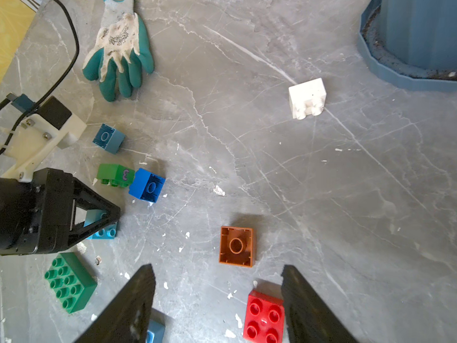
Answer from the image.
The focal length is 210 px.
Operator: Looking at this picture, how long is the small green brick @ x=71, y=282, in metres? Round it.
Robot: 0.07 m
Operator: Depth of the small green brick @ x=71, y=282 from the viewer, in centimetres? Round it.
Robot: 25 cm
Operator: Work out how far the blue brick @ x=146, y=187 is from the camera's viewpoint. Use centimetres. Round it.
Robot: 26 cm
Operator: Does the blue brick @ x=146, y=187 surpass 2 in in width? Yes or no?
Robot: no
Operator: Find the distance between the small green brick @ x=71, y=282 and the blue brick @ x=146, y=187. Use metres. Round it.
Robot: 0.14 m
